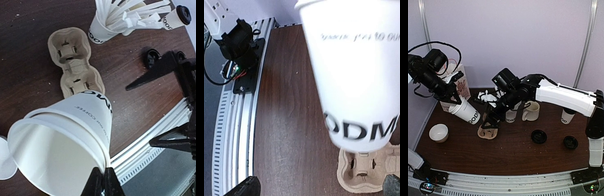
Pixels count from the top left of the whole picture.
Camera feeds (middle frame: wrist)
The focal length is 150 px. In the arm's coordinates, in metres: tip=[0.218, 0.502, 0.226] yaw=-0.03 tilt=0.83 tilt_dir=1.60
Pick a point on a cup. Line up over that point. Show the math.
Cup: pixel (361, 67)
Spot straight below the gripper: (328, 174)
Error right in the picture: about 0.025 m
Error up in the picture: about 0.062 m
Picture right, in the arm's axes = (cos(yaw), sin(yaw)) = (cos(-0.03), sin(-0.03)) = (1.000, -0.030)
Picture up, in the arm's axes = (-sin(yaw), cos(yaw)) = (0.030, 1.000)
Move = error right * picture right + error up * picture up = 0.025 * (1.000, -0.030) + 0.062 * (0.030, 1.000) = (0.027, 0.061) m
New position = tip + move = (0.218, 0.502) + (0.027, 0.061) = (0.245, 0.563) m
Distance to move = sqrt(0.027^2 + 0.061^2) = 0.067 m
Lined up to begin with (within 0.02 m)? 0.067 >= 0.02, so no
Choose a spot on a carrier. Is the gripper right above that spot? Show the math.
Carrier: pixel (388, 167)
Spot straight below the gripper: (328, 174)
Error right in the picture: about 0.111 m
Error up in the picture: about 0.005 m
Picture right, in the arm's axes = (cos(yaw), sin(yaw)) = (cos(-0.03), sin(-0.03)) = (1.000, -0.030)
Picture up, in the arm's axes = (-sin(yaw), cos(yaw)) = (0.030, 1.000)
Move = error right * picture right + error up * picture up = 0.111 * (1.000, -0.030) + 0.005 * (0.030, 1.000) = (0.111, 0.002) m
New position = tip + move = (0.218, 0.502) + (0.111, 0.002) = (0.329, 0.504) m
Distance to move = sqrt(0.111^2 + 0.002^2) = 0.111 m
Lined up (within 0.02 m)? 0.111 >= 0.02, so no
